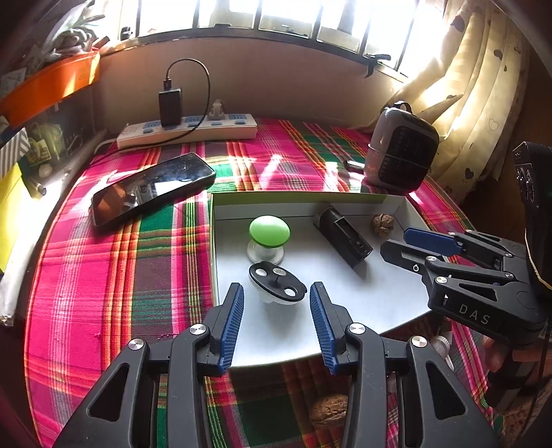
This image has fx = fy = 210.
On the horizontal interval spanning the centers of the green-capped knob at (269, 232) and the black phone at (185, 176), which end, right or left, is the green-capped knob at (269, 232) at?
A) left B) right
Answer:
B
If they were exactly equal in size, which would fill less of the frame: the white power strip at (236, 126) or the green-capped knob at (269, 232)?
A) the green-capped knob B) the white power strip
Answer:
B
With a dark bar growing down from the image's top, would the white power strip at (236, 126) stay uncovered longer than the green-capped knob at (269, 232)?
A) no B) yes
Answer:
A
Suppose a cable pulls the green-capped knob at (269, 232) and the white power strip at (236, 126) toward the lens at the same speed. Does the green-capped knob at (269, 232) arrive first?
A) yes B) no
Answer:
A
